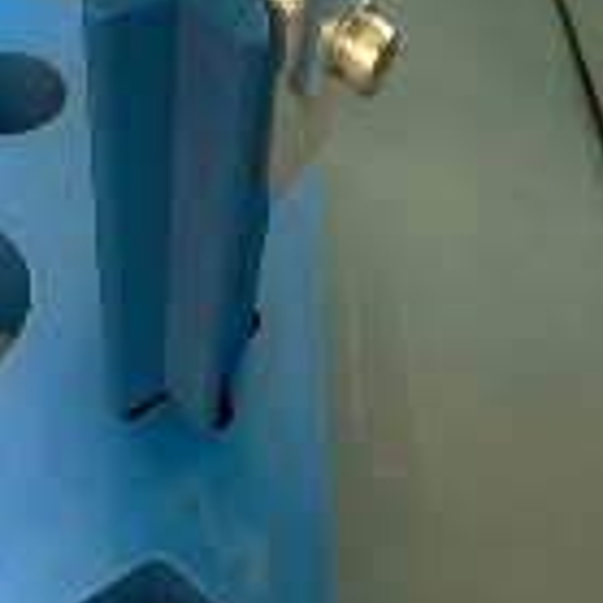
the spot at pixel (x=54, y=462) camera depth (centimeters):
17.2
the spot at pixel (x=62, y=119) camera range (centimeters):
22.2
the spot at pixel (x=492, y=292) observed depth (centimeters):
28.7
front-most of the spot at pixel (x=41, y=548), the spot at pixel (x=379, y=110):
spot at pixel (x=41, y=548)
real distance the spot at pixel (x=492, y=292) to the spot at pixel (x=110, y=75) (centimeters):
20.8
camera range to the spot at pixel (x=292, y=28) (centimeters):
10.8
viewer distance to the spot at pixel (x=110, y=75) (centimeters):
11.0
